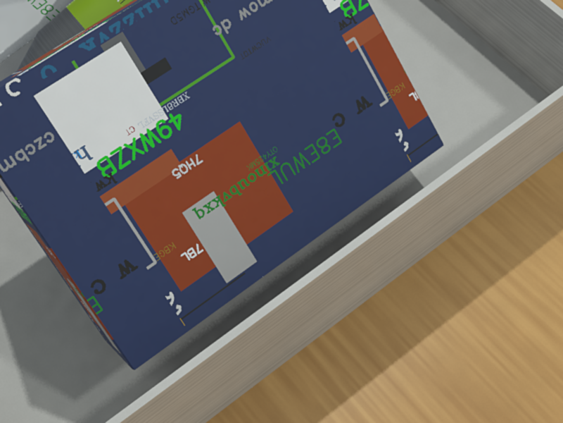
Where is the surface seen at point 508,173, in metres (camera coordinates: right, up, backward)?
(0.132, 0.022, -0.579)

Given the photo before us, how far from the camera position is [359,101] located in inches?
21.23

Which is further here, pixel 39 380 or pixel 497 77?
pixel 497 77

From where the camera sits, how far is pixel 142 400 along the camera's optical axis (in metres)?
0.48

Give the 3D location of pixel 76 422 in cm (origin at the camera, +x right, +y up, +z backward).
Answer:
(-11.3, -11.6, -54.9)

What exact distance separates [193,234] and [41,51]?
0.557 feet

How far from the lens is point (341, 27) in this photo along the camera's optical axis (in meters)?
0.53

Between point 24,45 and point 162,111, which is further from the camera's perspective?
point 24,45

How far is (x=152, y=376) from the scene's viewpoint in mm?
559

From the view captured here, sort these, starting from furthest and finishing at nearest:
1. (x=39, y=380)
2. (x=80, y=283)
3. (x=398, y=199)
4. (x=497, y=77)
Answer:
(x=497, y=77), (x=398, y=199), (x=39, y=380), (x=80, y=283)

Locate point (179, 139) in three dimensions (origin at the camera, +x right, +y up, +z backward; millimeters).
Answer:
(-52, 37, -504)

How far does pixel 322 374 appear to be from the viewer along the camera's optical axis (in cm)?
55.6

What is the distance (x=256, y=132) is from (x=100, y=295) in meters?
0.12

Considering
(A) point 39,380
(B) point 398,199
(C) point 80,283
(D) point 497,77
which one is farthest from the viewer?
(D) point 497,77

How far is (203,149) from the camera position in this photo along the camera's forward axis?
50.9cm

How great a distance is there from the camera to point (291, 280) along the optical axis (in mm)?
582

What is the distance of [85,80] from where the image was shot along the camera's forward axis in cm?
48.4

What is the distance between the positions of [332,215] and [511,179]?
12.3 centimetres

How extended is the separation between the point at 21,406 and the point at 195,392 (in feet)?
0.37

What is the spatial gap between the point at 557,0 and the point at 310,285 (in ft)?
0.99

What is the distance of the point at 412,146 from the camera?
554mm

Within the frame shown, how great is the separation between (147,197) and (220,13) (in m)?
0.10
